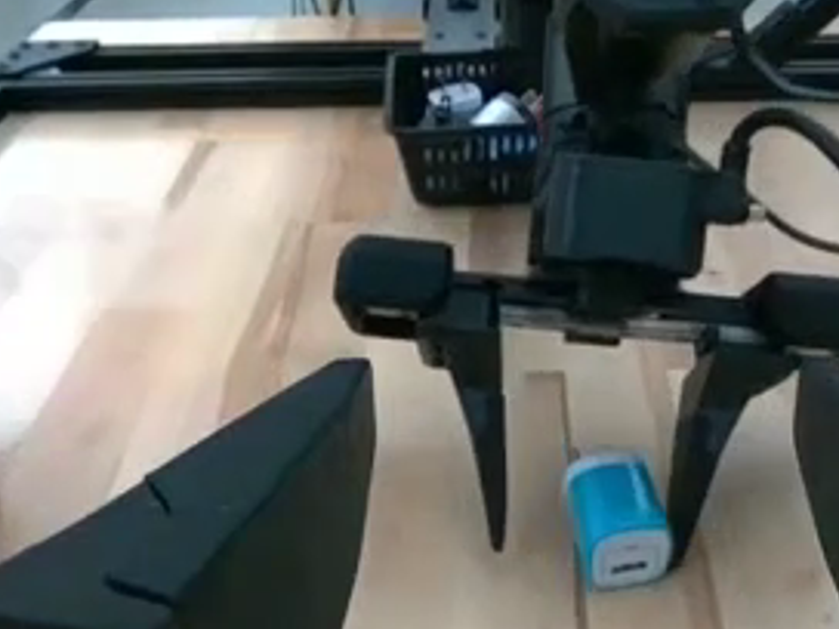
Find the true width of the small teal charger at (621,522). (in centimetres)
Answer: Maybe 2.9 cm.
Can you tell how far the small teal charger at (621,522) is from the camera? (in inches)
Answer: Somewhere near 12.6 in.
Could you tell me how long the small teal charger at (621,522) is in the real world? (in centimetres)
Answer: I'd say 4.2 cm.
